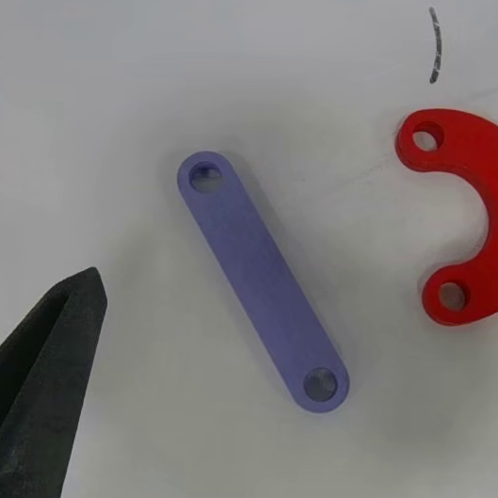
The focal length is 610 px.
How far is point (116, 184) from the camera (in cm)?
19.2
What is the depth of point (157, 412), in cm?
18.5
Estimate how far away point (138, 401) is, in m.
0.186
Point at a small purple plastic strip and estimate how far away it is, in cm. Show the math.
Pixel: (263, 281)
Opposite edges: (193, 153), (333, 408)
Apparent span = sqrt((333 - 193)**2 + (408 - 153)**2) = 291 px
Real span ~ 8.8 cm
Depth = focal length * real span / apparent span = 610 * 8.8 / 291 = 18.4 cm
